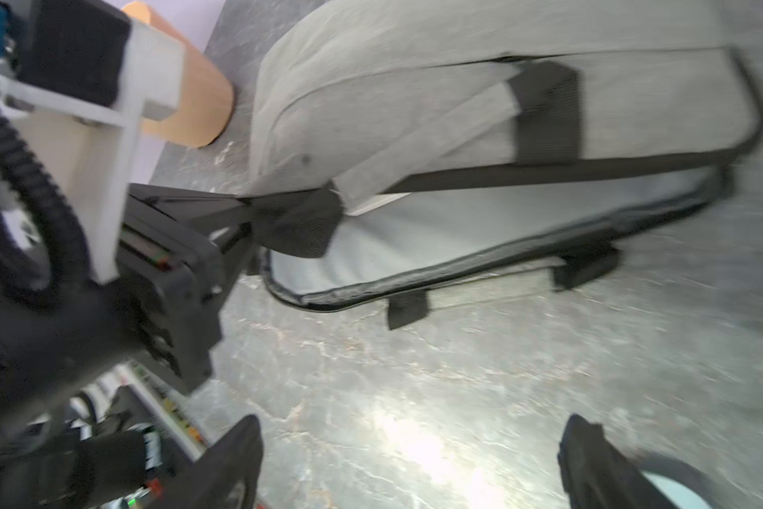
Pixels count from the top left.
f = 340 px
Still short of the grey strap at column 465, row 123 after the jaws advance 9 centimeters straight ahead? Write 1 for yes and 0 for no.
1
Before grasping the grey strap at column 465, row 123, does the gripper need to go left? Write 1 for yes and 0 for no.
0
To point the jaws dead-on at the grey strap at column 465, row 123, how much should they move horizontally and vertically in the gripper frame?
3.0 centimeters right / 6.1 centimeters up
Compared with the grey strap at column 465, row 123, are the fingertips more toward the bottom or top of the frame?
bottom
